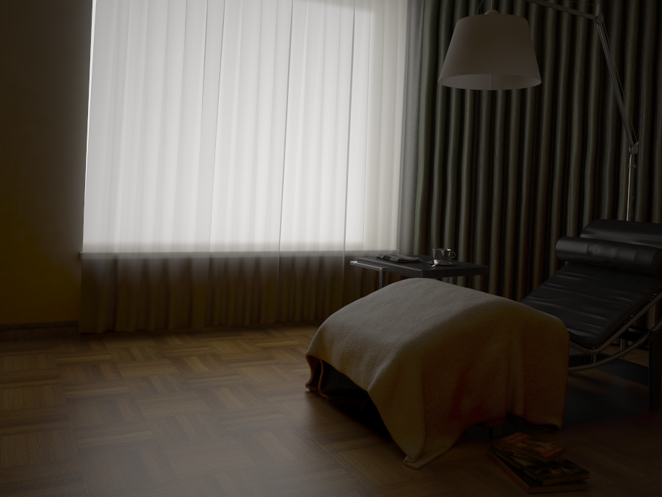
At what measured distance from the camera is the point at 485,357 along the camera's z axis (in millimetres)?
2417

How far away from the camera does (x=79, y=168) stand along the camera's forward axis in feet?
11.5

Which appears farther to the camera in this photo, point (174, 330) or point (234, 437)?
point (174, 330)

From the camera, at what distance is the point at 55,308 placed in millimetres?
3537

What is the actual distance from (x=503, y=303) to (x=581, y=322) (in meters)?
0.63

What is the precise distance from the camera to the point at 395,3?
420 centimetres

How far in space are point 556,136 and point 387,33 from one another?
4.27 feet

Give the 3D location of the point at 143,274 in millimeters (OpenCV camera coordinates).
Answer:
(-1074, 149, 3661)

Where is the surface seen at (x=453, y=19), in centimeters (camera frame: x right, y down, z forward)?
(83, -155, 421)

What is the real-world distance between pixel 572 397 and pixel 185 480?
183 cm

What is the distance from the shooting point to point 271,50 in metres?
3.85

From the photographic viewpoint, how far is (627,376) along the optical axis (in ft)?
9.87

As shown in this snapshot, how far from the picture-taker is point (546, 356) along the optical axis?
2.56 m

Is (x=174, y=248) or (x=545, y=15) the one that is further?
(x=545, y=15)

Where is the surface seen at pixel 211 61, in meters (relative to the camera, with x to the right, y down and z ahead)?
(-0.70, -1.10, 3.66)

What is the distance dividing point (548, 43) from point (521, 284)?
1563mm

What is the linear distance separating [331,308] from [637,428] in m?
2.01

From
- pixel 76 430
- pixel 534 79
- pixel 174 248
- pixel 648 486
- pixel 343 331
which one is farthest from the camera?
pixel 174 248

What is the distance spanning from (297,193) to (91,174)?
4.11ft

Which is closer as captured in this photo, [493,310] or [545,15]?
[493,310]

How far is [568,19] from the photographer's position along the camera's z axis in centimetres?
395

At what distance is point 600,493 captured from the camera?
81.8 inches

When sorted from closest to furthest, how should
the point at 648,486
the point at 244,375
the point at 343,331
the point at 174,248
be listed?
the point at 648,486
the point at 343,331
the point at 244,375
the point at 174,248
